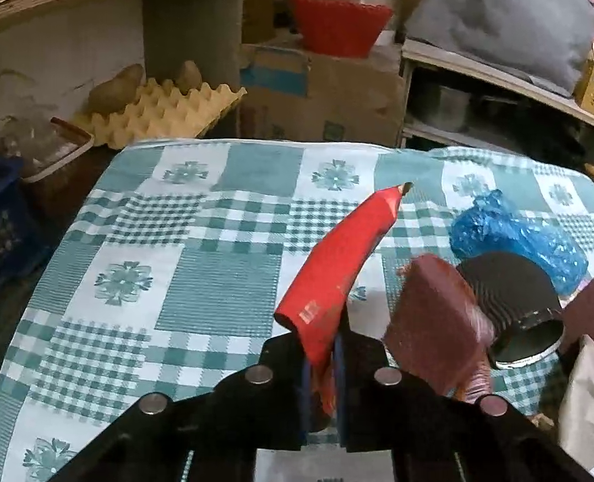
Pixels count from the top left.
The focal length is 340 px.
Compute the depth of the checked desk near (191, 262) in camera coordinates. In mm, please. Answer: 255mm.
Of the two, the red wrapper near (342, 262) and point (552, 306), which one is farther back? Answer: Point (552, 306).
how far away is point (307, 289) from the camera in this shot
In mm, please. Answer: 108mm.
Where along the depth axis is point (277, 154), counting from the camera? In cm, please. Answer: 36.0cm.
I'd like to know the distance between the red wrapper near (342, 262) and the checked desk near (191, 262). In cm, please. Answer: 16.9cm.
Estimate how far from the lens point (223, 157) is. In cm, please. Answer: 35.8cm.
